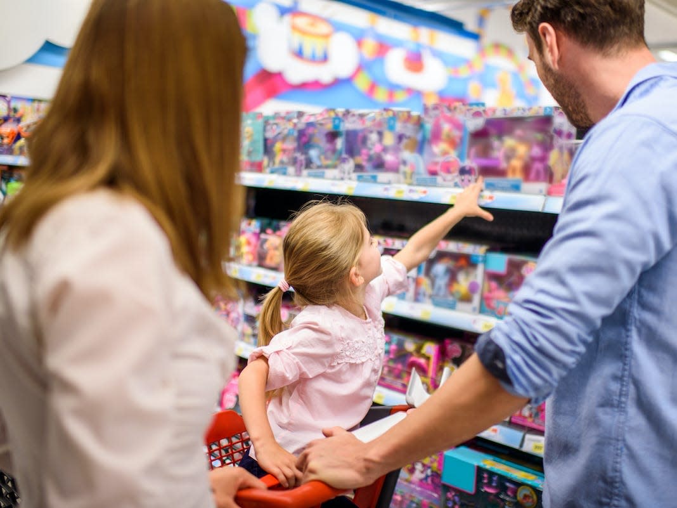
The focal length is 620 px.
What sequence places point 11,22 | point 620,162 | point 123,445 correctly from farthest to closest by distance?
point 11,22, point 620,162, point 123,445

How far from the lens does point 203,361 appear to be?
2.41ft

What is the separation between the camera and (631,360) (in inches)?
38.8

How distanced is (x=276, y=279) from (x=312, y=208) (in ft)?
3.46

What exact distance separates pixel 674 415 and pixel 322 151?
1.95m

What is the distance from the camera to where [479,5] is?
20.3 ft

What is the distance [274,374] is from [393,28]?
5.78 metres

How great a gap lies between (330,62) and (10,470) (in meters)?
5.51

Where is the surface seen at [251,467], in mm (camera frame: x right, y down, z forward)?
(-206, 504, 1459)

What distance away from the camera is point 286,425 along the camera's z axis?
4.97ft

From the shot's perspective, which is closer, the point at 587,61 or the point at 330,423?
the point at 587,61

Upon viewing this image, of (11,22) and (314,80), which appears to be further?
(314,80)

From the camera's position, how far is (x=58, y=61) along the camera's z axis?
4.71 metres

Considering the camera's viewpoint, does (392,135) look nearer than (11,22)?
Yes

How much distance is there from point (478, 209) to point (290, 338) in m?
0.82

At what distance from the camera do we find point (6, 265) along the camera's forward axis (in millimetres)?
684

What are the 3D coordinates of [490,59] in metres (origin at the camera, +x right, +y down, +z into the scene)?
(1.86, -2.37, 7.52)

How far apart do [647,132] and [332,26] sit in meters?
5.42

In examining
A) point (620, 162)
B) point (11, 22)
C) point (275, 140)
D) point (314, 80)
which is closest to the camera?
point (620, 162)

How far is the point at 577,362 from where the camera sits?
1.03 m

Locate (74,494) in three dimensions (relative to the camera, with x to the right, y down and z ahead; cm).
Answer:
(-26, 24, 62)

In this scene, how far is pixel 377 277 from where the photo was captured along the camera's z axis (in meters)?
1.79

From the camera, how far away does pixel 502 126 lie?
2113 mm
